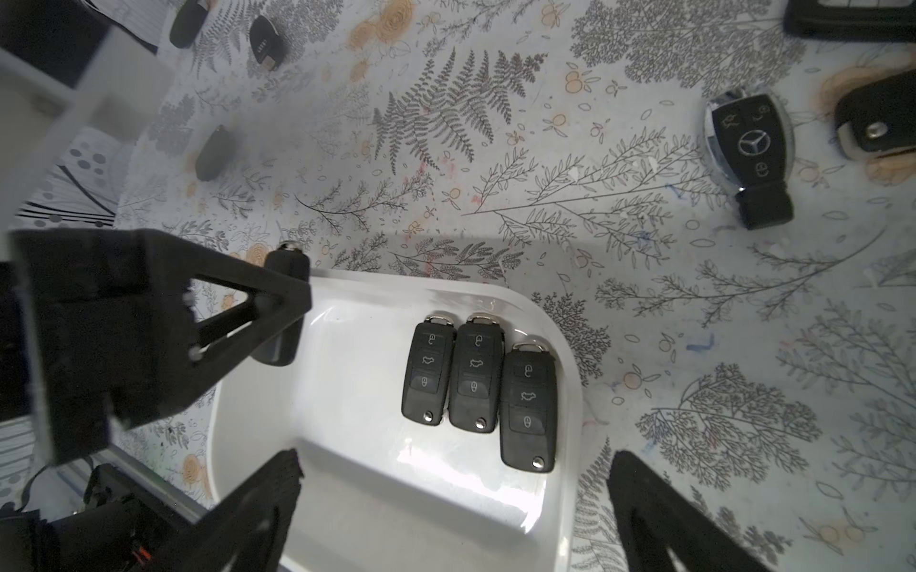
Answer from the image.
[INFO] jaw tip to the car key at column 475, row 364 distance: 111 millimeters
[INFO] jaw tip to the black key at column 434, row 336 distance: 128 millimeters
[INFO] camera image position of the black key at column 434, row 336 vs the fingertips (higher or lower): higher
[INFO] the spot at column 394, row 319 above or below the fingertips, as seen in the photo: above
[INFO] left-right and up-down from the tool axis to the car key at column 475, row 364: right: 13 millimeters, down: 46 millimeters
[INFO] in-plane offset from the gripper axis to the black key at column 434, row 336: left: 14 millimeters, down: 40 millimeters
